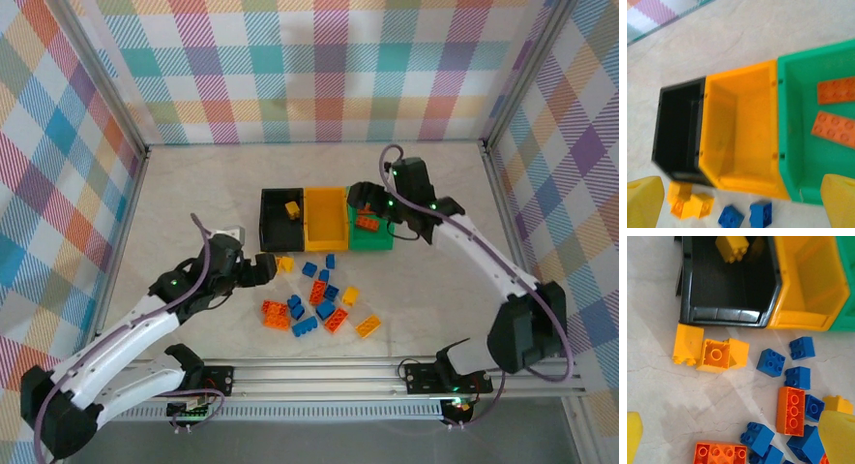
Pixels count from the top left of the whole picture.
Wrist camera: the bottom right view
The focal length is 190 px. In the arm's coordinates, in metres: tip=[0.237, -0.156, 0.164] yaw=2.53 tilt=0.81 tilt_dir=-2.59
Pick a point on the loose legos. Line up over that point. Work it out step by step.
Loose legos: pixel (790, 409)
Going straight down, the gripper lands at: (682, 411)
Gap right in the image: about 0.143 m
Gap up in the image: about -0.001 m
Image right, in the arm's axes = (cos(yaw), sin(yaw)) = (cos(2.53), sin(2.53)) = (-0.819, 0.574)
Image up, in the arm's axes = (-sin(yaw), cos(yaw)) = (-0.574, -0.819)
Move = gap right * image right + gap up * image up = 0.143 * (-0.819, 0.574) + (-0.001) * (-0.574, -0.819) = (-0.117, 0.083) m
Target = tip + move = (0.237, -0.156) + (-0.117, 0.083) = (0.120, -0.073) m
Length of the move = sqrt((-0.117)^2 + 0.083^2) = 0.143 m
Already lined up (within 0.02 m)? 0.143 >= 0.02, so no
